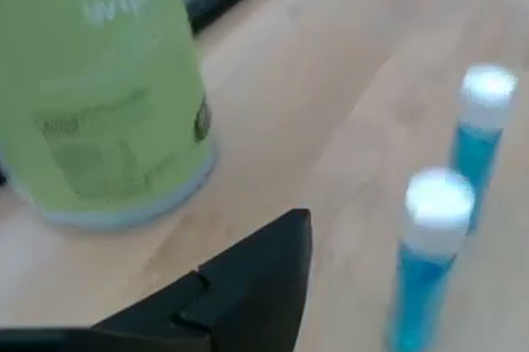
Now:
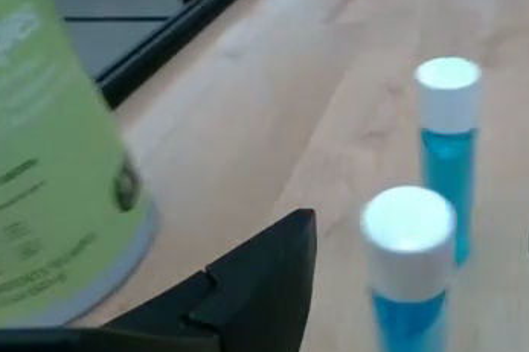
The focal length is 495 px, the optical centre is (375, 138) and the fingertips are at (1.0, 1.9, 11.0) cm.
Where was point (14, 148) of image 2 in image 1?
[130, 78]
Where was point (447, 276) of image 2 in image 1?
[458, 246]
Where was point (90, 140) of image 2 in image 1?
[183, 80]
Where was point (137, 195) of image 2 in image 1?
[208, 127]
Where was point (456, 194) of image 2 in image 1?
[477, 180]
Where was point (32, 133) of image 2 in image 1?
[147, 70]
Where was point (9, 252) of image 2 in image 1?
[115, 162]
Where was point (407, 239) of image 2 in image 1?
[434, 216]
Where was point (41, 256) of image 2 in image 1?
[136, 169]
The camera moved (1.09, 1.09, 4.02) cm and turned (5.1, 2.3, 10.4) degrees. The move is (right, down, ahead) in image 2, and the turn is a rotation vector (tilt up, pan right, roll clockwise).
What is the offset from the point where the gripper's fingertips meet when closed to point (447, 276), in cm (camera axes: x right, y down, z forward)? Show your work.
Same point in image 1: (458, 246)
Lens distortion: small, but the parallax is too slight for a reliable depth
Estimated depth ≈ 12.8 cm
Right of the camera = (x - centre x) · depth / focal length = (447 - 375) · 12.8 / 495 = 1.9 cm
Down from the camera = (y - centre y) · depth / focal length = (276 - 138) · 12.8 / 495 = 3.6 cm
Offset = (right, down, depth) - fingertips = (1.9, 3.6, 12.8) - (1.0, 1.9, 11.0) = (0.9, 1.7, 1.8) cm
Between the fingers? no
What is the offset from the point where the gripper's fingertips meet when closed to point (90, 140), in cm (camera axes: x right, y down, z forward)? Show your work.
Same point in image 1: (183, 80)
Lens distortion: small
Without the rotation = (183, 80) rotated by (-5.1, -2.3, -10.4) degrees = (157, 161)
Disparity in x = 157 - 90 = 67 px
Pixels from centre = 157 - 375 = -218 px
Depth = (focal length · move right - pixels from centre · move ahead) / disparity = (495 · 1.09 - (-218) · 4.02) / 67 = (539.55 - (-876.36)) / 67 = 1415.91 / 67 = 21.1 cm
Right of the camera = (x - centre x) · depth / focal length = (90 - 375) · 21.1 / 495 = -12.1 cm
Down from the camera = (y - centre y) · depth / focal length = (140 - 138) · 21.1 / 495 = 0.1 cm
Offset = (right, down, depth) - fingertips = (-12.1, 0.1, 21.1) - (1.0, 1.9, 11.0) = (-13.1, -1.8, 10.1) cm
Between the fingers? no
